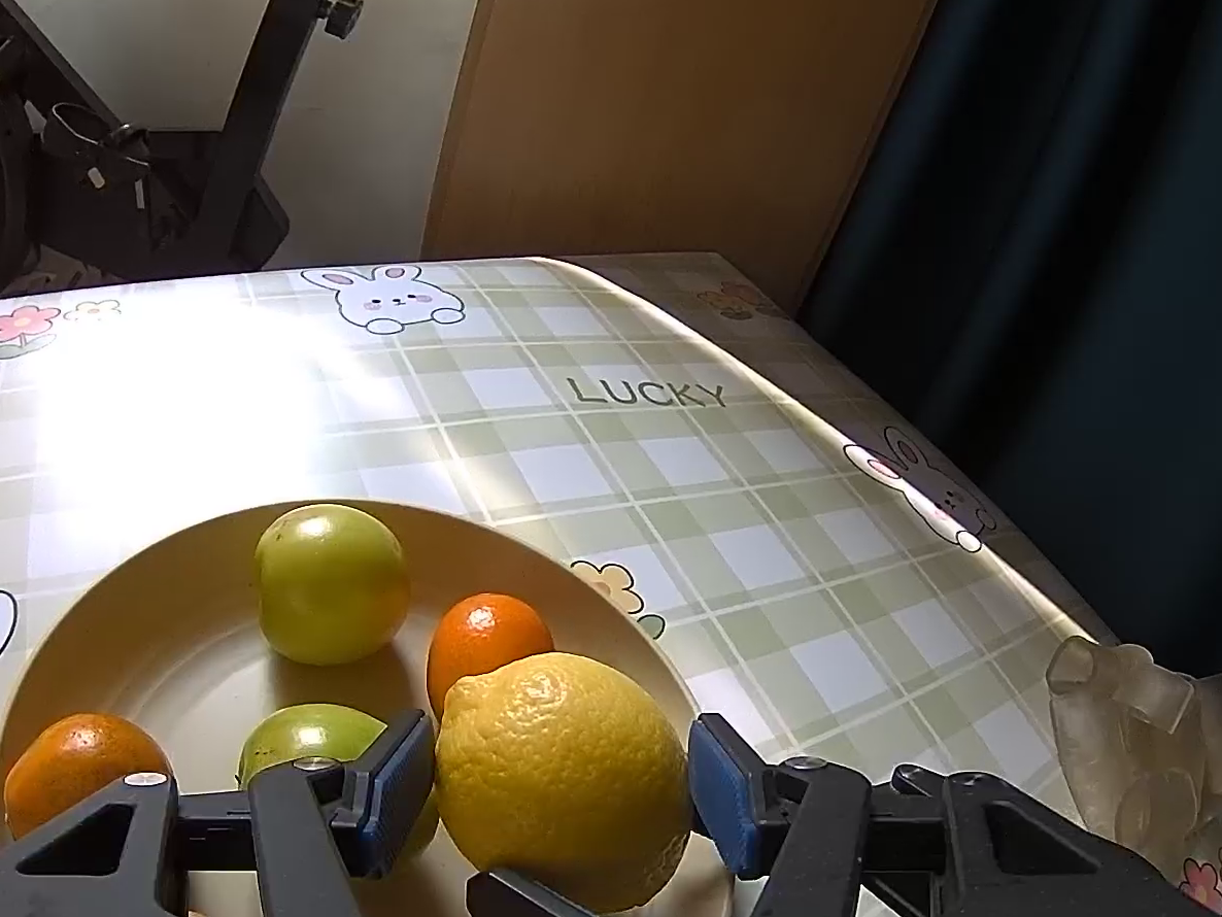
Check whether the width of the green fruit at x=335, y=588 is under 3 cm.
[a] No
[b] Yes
[a] No
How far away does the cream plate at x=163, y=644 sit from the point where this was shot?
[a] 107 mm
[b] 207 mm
[b] 207 mm
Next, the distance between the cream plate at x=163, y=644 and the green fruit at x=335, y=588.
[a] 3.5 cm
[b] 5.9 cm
[b] 5.9 cm
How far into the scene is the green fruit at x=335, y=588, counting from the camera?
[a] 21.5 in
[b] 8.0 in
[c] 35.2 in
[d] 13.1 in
[b] 8.0 in
